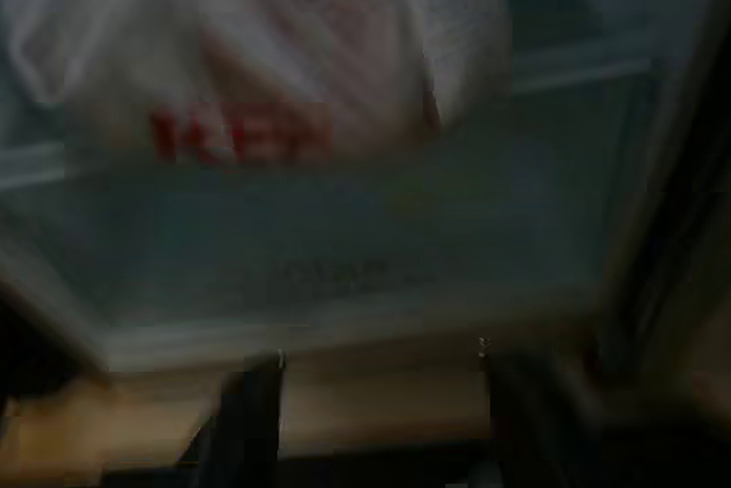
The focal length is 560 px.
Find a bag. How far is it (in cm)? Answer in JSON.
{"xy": [210, 42], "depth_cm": 23.6}
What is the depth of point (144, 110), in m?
0.262
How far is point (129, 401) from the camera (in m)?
0.607
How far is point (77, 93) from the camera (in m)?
0.251
